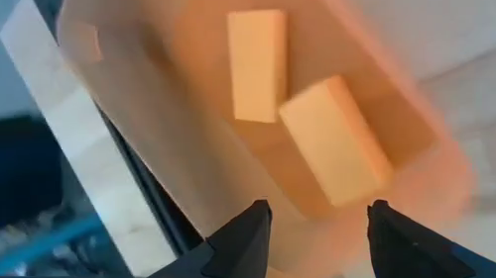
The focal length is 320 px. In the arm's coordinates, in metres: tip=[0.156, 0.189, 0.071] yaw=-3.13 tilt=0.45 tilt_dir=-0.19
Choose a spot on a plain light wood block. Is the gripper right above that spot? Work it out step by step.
Plain light wood block: pixel (256, 26)
Where the gripper would land: (357, 175)
Offset right in the picture ≈ -0.058 m
Offset up in the picture ≈ 0.075 m
Picture right, in the arm's axes = (cos(yaw), sin(yaw)) = (cos(-3.13), sin(-3.13)) = (-1.000, -0.012)
Picture up, in the arm's axes = (-sin(yaw), cos(yaw)) = (0.012, -1.000)
Move = offset right * picture right + offset up * picture up = -0.058 * (-1.000, -0.012) + 0.075 * (0.012, -1.000) = (0.059, -0.074) m
Target = tip + move = (0.156, 0.189) + (0.059, -0.074) = (0.215, 0.115) m
Distance to move = sqrt(0.059^2 + (-0.074)^2) = 0.095 m
Lined up (within 0.02 m)? 0.095 >= 0.02, so no
